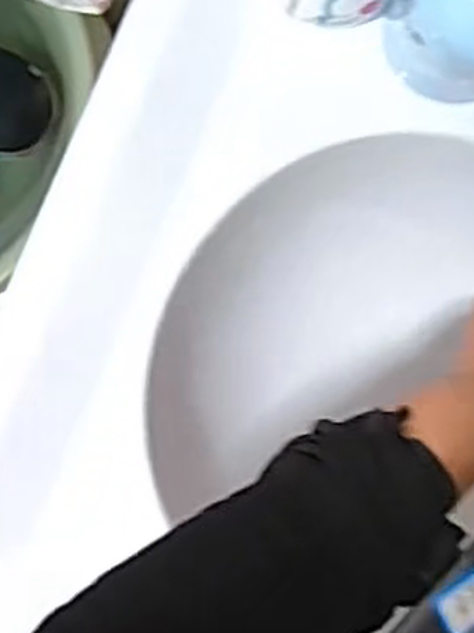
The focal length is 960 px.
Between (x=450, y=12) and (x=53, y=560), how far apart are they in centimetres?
34.0

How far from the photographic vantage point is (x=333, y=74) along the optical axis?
0.535 metres

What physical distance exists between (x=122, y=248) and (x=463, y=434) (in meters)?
0.206

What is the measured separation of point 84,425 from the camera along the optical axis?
52.2cm

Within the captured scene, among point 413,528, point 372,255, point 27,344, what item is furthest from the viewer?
point 372,255

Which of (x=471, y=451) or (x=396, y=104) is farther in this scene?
(x=396, y=104)

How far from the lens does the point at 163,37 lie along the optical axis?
515 millimetres

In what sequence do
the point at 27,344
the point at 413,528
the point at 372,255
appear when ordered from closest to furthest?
the point at 413,528
the point at 27,344
the point at 372,255

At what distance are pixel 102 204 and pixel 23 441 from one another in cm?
13.2

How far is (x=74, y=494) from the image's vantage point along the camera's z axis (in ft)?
1.710

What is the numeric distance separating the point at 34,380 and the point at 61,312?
38 millimetres

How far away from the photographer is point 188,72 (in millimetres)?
523

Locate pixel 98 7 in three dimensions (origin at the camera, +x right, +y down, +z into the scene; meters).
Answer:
(-0.090, -0.201, 0.603)

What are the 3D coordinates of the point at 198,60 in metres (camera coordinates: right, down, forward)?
(-0.021, -0.143, 0.523)

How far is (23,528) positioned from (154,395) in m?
0.096

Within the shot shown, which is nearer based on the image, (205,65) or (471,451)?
(471,451)

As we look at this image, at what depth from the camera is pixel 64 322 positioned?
1.689ft

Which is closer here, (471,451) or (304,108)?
(471,451)

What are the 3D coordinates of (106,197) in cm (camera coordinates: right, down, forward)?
(-7.1, -6.5, 52.0)

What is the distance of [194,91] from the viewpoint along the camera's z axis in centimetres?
52.6

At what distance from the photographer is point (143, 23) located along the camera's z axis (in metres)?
0.510

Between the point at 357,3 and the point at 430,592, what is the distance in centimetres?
27.6

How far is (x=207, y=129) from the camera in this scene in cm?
53.2
